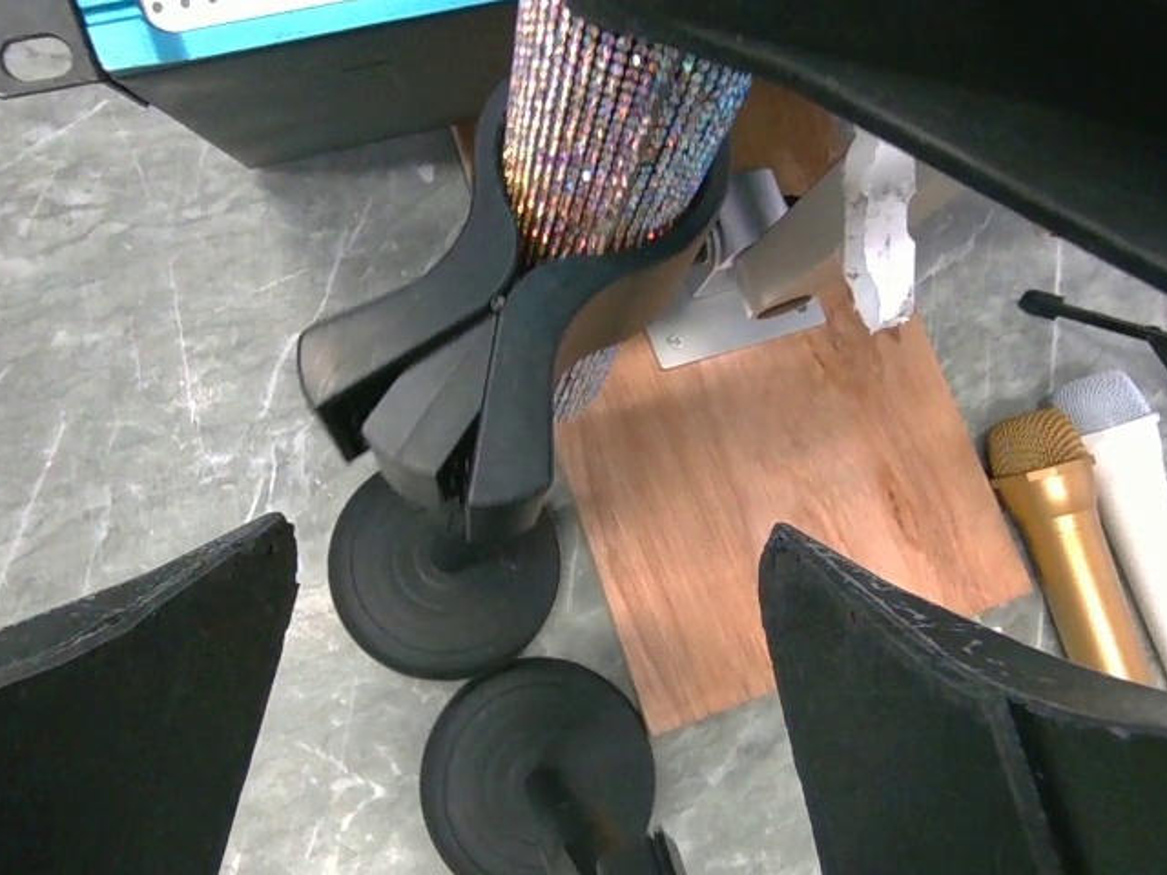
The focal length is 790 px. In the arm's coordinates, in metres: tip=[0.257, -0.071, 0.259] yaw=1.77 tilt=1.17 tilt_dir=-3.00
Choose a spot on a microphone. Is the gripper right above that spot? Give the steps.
Microphone: at (1100, 400)
Spot straight below the gripper: (527, 534)
Error right in the image: about 0.323 m
Error up in the image: about 0.116 m
Image right, in the arm's axes = (cos(yaw), sin(yaw)) = (cos(1.77), sin(1.77)) = (-0.198, 0.980)
Image up, in the arm's axes = (-sin(yaw), cos(yaw)) = (-0.980, -0.198)
Move = error right * image right + error up * image up = 0.323 * (-0.198, 0.980) + 0.116 * (-0.980, -0.198) = (-0.178, 0.294) m
Goal = tip + move = (0.257, -0.071) + (-0.178, 0.294) = (0.079, 0.223) m
Distance to move = sqrt((-0.178)^2 + 0.294^2) = 0.344 m
Lined up (within 0.02 m)? 0.344 >= 0.02, so no
